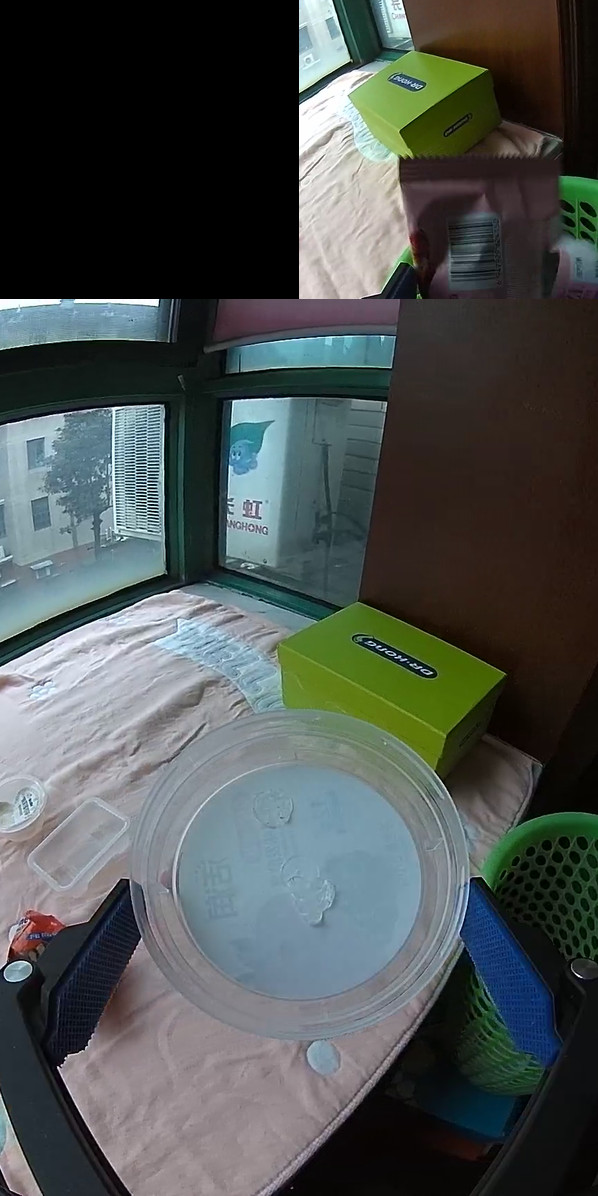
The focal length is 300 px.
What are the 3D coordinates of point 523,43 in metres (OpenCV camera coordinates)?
(0.086, -0.130, 0.345)

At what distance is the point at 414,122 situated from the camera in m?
0.340

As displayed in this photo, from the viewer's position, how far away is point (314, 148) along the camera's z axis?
0.556 metres

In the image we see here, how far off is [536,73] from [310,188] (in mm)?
381

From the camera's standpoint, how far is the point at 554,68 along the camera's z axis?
1.085 feet

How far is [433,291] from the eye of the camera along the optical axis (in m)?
0.105

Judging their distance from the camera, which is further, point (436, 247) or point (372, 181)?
point (372, 181)

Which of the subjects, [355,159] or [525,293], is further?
[355,159]

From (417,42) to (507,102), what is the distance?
0.675 feet

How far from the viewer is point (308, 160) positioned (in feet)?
1.743

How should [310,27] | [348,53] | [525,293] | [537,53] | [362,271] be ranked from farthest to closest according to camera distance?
[348,53] → [310,27] → [537,53] → [362,271] → [525,293]

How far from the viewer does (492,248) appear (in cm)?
10.5

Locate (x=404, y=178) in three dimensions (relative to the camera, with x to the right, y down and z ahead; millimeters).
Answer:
(-16, 10, 109)

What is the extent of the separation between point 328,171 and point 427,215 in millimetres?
419

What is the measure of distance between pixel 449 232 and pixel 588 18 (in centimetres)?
30.6

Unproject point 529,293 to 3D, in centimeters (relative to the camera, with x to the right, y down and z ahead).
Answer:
(3.0, 5.5, 10.3)

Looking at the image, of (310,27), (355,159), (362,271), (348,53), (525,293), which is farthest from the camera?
(348,53)

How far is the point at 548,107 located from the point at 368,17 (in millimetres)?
728

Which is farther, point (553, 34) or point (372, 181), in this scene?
point (372, 181)

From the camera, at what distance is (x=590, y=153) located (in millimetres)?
424

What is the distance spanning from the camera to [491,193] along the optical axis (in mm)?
109

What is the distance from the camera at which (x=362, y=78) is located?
31.36 inches
